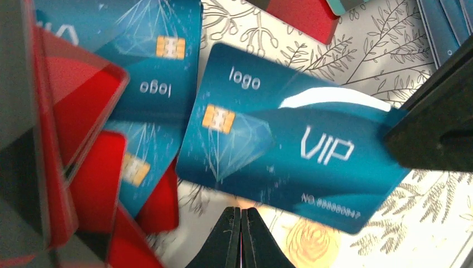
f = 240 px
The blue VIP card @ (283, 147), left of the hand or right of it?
Right
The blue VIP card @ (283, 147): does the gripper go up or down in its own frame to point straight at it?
Up
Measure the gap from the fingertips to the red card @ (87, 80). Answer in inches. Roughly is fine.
3 inches
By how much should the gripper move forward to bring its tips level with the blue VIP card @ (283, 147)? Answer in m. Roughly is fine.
0.01 meters
